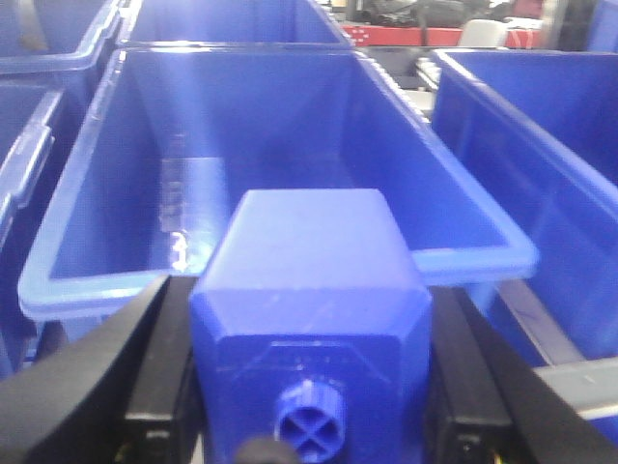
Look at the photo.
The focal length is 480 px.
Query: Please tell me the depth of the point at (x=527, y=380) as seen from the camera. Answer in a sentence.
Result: It's 8.0 cm away.
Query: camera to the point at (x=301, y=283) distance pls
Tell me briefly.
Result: Roughly 8.7 cm from the viewpoint.
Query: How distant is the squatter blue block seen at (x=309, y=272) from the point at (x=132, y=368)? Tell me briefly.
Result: Close to 3.6 cm.
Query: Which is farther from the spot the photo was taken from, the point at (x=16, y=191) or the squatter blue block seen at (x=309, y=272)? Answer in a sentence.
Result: It's the point at (x=16, y=191).
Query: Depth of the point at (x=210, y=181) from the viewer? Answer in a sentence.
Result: The depth is 69.5 cm.
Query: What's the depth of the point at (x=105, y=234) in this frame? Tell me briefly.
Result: Estimated at 44.0 cm.
